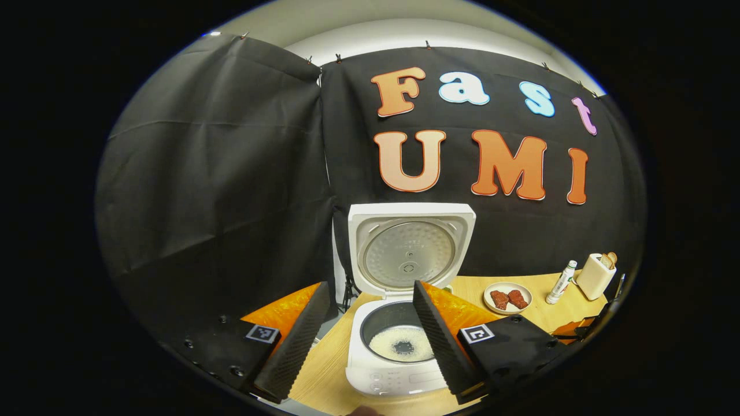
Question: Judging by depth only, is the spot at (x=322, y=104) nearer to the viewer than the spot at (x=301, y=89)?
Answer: no

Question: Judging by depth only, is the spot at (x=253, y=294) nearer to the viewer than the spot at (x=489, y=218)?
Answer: yes

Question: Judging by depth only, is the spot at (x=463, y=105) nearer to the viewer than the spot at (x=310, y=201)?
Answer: yes

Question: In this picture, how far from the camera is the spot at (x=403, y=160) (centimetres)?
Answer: 83.4cm

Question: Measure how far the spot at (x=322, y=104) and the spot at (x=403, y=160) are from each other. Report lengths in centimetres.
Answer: 65.8cm

